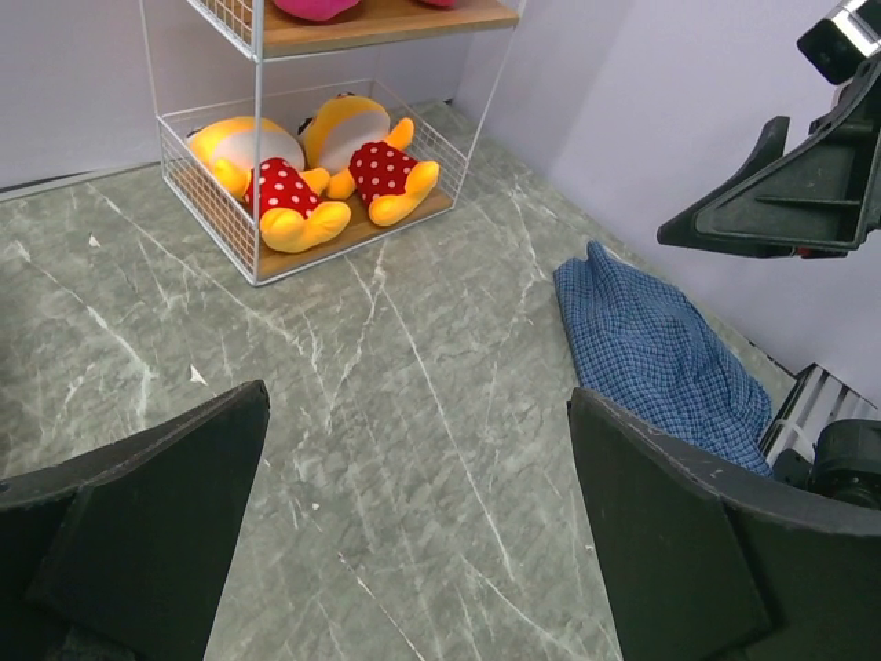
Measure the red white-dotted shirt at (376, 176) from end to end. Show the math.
Actual span ≈ 7.2 cm
Opposite edges: (364, 202), (392, 147)
Span in pixels = √((392 - 364)² + (202 - 147)²) = 62 px
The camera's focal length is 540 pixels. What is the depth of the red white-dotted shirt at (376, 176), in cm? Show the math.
Distance from the camera = focal length × actual span / span in pixels = 540 × 7.2 / 62 = 62.7 cm
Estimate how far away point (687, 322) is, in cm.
62.7
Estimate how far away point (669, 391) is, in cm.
56.0
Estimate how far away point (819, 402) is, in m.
0.694
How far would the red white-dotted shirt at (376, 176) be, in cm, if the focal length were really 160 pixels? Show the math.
Distance from the camera = focal length × actual span / span in pixels = 160 × 7.2 / 62 = 18.6 cm
